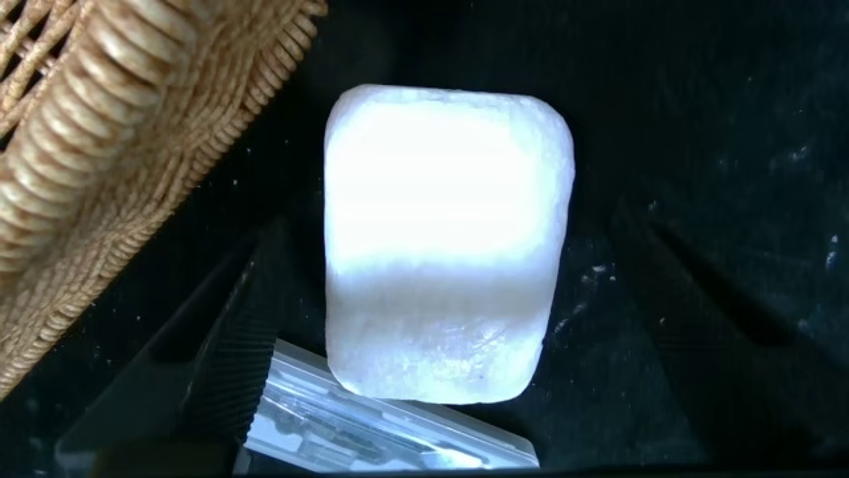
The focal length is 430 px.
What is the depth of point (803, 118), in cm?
11.2
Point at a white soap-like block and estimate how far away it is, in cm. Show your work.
Pixel: (449, 239)
Endpoints: (434, 403), (453, 90)
Span in pixels = √((453 - 434)² + (403 - 90)²) = 314 px
Real span ≈ 8.2 cm
Depth = focal length × real span / span in pixels = 430 × 8.2 / 314 = 11.2 cm
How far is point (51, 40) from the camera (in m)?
0.099
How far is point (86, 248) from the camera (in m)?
0.096
